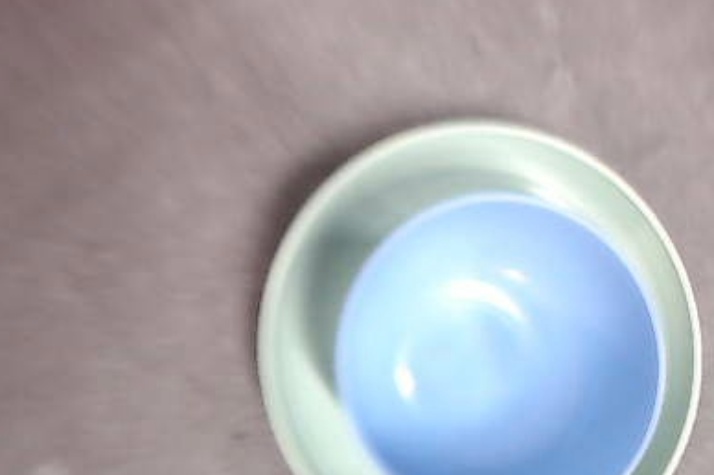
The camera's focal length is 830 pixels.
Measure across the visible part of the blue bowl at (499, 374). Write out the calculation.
Actual size ≈ 13.1 cm
Opposite edges: (390, 474), (614, 250)
Size in pixels = √((614 - 390)² + (474 - 250)²) = 317 px
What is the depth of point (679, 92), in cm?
41.4
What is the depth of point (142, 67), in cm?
37.0
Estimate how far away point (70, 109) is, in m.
0.363
